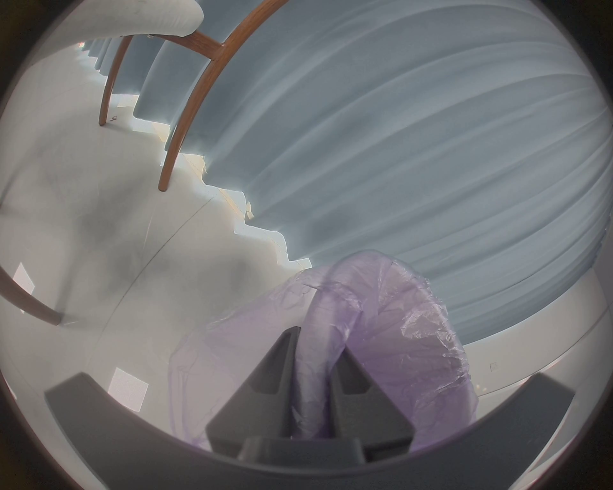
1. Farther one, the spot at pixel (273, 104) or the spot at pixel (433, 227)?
the spot at pixel (433, 227)
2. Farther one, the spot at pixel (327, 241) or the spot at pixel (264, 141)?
the spot at pixel (327, 241)
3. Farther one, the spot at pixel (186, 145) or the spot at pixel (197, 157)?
the spot at pixel (197, 157)
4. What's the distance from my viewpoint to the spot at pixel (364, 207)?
0.494 m
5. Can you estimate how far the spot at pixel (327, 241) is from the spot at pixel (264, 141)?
0.361 m
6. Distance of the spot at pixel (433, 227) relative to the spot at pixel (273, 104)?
0.597 m
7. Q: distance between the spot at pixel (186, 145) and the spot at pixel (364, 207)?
0.595 m
